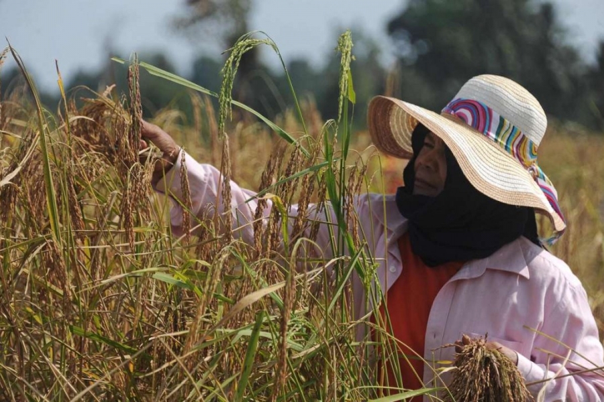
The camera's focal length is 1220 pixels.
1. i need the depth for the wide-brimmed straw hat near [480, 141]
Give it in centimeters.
About 223.2 cm.
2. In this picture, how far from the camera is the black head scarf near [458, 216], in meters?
About 2.271 m.
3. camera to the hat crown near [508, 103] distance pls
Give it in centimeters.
About 231.0 cm.
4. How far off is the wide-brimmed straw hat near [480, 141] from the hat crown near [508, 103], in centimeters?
About 12.5 cm.
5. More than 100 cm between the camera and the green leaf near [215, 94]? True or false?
True.
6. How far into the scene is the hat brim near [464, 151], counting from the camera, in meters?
About 2.166 m.
